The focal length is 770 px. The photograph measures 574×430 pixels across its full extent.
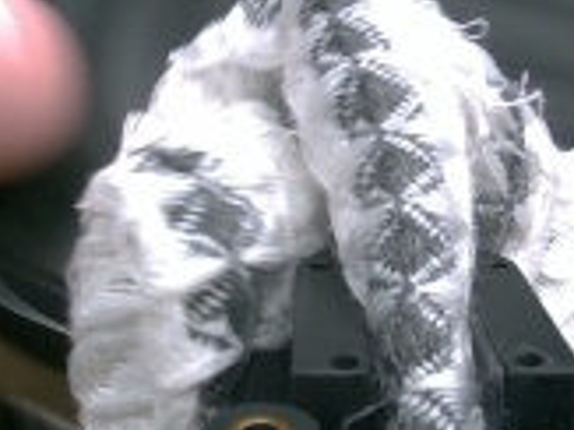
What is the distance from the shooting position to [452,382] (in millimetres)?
75

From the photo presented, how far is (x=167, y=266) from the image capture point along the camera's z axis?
86mm

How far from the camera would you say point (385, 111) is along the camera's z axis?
0.09m

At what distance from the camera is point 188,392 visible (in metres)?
0.09

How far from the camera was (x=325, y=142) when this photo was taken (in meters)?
0.09

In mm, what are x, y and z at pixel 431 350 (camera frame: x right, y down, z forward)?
(15, 14, 76)

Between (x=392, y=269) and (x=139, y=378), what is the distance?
0.03m

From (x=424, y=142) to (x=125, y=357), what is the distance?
4.1 centimetres

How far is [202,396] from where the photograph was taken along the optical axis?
8.5 cm

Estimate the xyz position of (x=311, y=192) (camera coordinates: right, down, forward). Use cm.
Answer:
(0.3, -0.3, 9.2)

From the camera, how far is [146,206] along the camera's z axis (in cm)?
9.0

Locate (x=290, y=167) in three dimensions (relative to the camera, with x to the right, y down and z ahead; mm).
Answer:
(1, -6, 93)

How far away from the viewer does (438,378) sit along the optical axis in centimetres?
7.5

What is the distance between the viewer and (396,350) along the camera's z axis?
77mm
